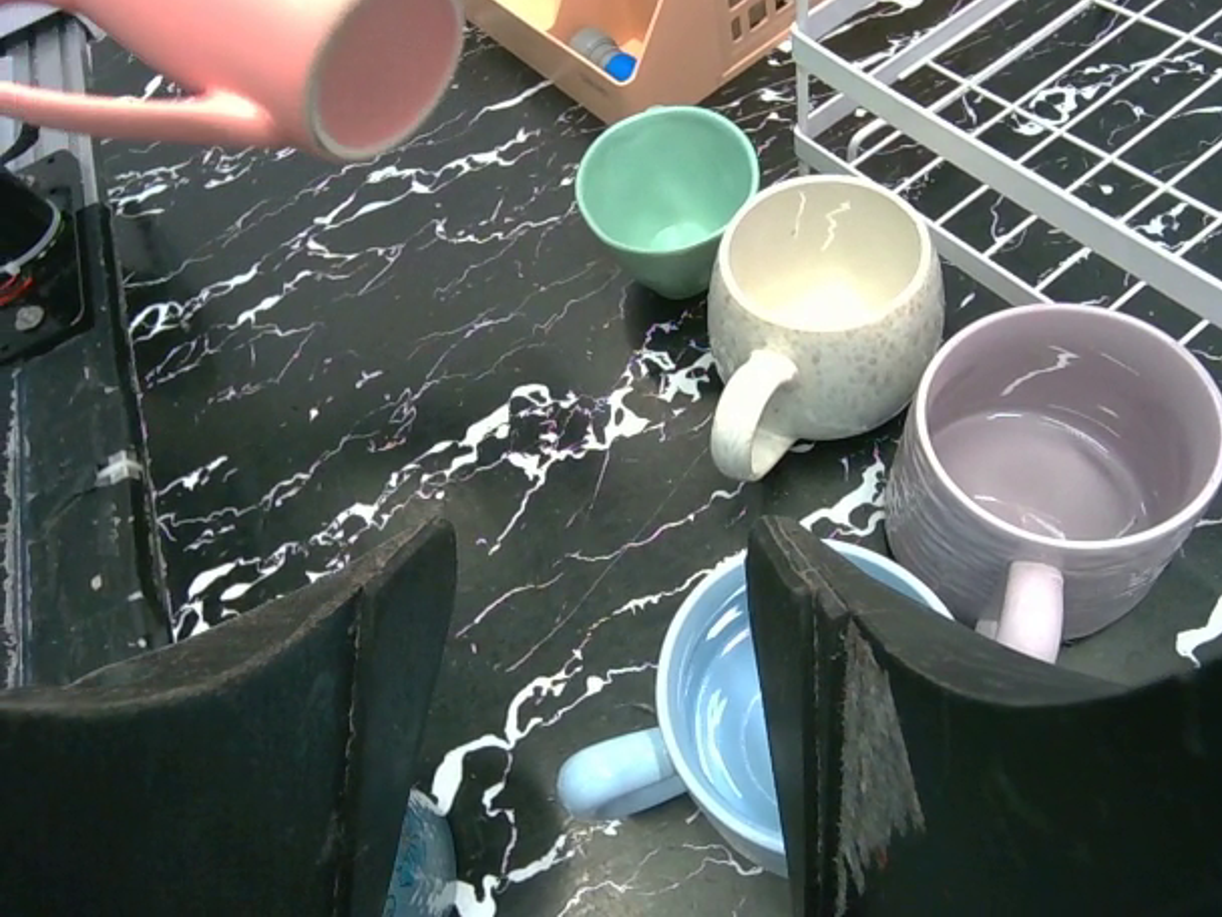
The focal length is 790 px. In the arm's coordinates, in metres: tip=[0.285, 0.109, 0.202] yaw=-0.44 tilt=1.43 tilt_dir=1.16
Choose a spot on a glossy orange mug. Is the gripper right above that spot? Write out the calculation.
Glossy orange mug: at (324, 53)
Where the gripper would land: (684, 675)
Offset right in the picture ≈ -0.059 m
Offset up in the picture ≈ 0.111 m
Picture right, in the arm's axes = (cos(yaw), sin(yaw)) = (cos(-0.44), sin(-0.44)) = (0.905, -0.426)
Picture up, in the arm's axes = (-sin(yaw), cos(yaw)) = (0.426, 0.905)
Move = offset right × picture right + offset up × picture up = -0.059 × (0.905, -0.426) + 0.111 × (0.426, 0.905) = (-0.006, 0.126) m
Goal = tip + move = (0.285, 0.109) + (-0.006, 0.126) = (0.279, 0.235) m
Length of the move = √((-0.006)² + 0.126²) = 0.126 m
Lined up (within 0.02 m)? 0.126 ≥ 0.02, so no
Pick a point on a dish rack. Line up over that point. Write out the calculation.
Dish rack: at (1042, 103)
Where the gripper would land: (684, 675)
Offset right in the picture ≈ 0.198 m
Offset up in the picture ≈ 0.308 m
Picture right, in the arm's axes = (cos(yaw), sin(yaw)) = (cos(-0.44), sin(-0.44)) = (0.905, -0.426)
Picture up, in the arm's axes = (-sin(yaw), cos(yaw)) = (0.426, 0.905)
Move = offset right × picture right + offset up × picture up = 0.198 × (0.905, -0.426) + 0.308 × (0.426, 0.905) = (0.310, 0.194) m
Goal = tip + move = (0.285, 0.109) + (0.310, 0.194) = (0.595, 0.303) m
Length of the move = √(0.310² + 0.194²) = 0.366 m
Lined up before moving (within 0.02 m)? 0.366 ≥ 0.02, so no
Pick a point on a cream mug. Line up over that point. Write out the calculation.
Cream mug: at (829, 274)
Where the gripper would land: (684, 675)
Offset right in the picture ≈ 0.065 m
Offset up in the picture ≈ 0.167 m
Picture right, in the arm's axes = (cos(yaw), sin(yaw)) = (cos(-0.44), sin(-0.44)) = (0.905, -0.426)
Picture up, in the arm's axes = (-sin(yaw), cos(yaw)) = (0.426, 0.905)
Move = offset right × picture right + offset up × picture up = 0.065 × (0.905, -0.426) + 0.167 × (0.426, 0.905) = (0.130, 0.123) m
Goal = tip + move = (0.285, 0.109) + (0.130, 0.123) = (0.415, 0.232) m
Length of the move = √(0.130² + 0.123²) = 0.179 m
Lined up before moving (within 0.02 m)? 0.179 ≥ 0.02, so no
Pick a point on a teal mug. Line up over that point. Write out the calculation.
Teal mug: at (668, 173)
Where the gripper would land: (684, 675)
Offset right in the picture ≈ -0.004 m
Offset up in the picture ≈ 0.268 m
Picture right, in the arm's axes = (cos(yaw), sin(yaw)) = (cos(-0.44), sin(-0.44)) = (0.905, -0.426)
Picture up, in the arm's axes = (-sin(yaw), cos(yaw)) = (0.426, 0.905)
Move = offset right × picture right + offset up × picture up = -0.004 × (0.905, -0.426) + 0.268 × (0.426, 0.905) = (0.111, 0.244) m
Goal = tip + move = (0.285, 0.109) + (0.111, 0.244) = (0.396, 0.353) m
Length of the move = √(0.111² + 0.244²) = 0.268 m
Lined up before moving (within 0.02 m)? 0.268 ≥ 0.02, so no
